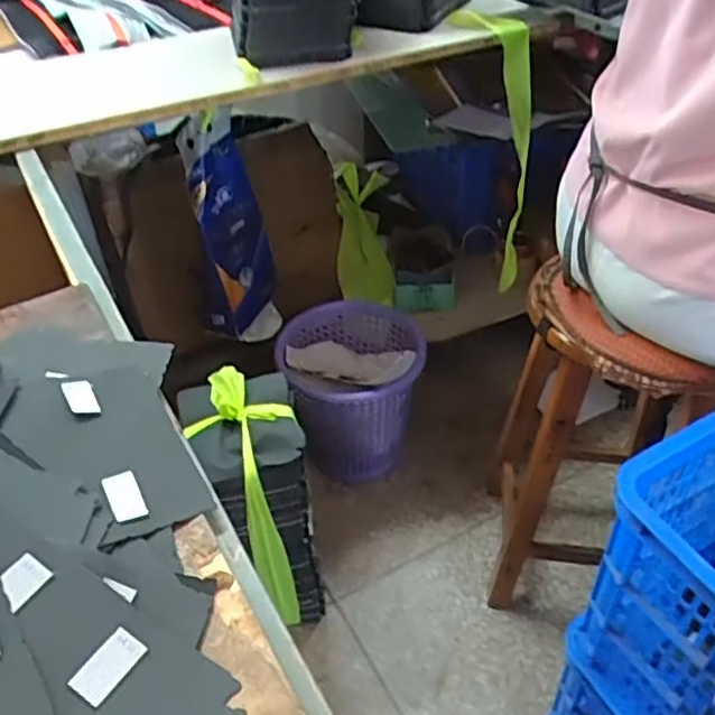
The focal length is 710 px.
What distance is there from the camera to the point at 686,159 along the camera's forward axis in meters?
0.67

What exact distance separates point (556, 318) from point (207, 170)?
77.0 centimetres

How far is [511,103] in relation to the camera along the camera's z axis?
5.071 ft

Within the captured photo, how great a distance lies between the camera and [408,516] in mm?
1425

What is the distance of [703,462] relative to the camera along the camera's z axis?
29.58 inches

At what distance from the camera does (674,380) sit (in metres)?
0.80

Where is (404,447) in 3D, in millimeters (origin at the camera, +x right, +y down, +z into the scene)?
(96, 186, 1465)

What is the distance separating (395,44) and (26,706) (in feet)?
4.16

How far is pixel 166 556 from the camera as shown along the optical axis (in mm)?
442

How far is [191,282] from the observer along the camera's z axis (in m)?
1.82

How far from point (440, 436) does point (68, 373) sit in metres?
1.01

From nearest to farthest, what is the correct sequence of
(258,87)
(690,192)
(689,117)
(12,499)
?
1. (12,499)
2. (689,117)
3. (690,192)
4. (258,87)

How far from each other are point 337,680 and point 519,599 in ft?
1.15

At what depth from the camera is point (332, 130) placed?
2775mm

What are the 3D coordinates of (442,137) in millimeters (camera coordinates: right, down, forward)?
(205, -535, 1723)

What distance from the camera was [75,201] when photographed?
1.27 meters

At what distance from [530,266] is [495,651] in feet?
2.56

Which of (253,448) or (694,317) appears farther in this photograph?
(253,448)

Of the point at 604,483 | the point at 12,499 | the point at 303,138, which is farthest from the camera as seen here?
the point at 303,138

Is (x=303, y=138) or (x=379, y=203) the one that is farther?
(x=379, y=203)

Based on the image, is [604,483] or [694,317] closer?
[694,317]

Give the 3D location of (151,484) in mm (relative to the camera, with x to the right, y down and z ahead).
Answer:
(-139, 86, 481)

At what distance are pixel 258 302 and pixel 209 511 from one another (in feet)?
3.75
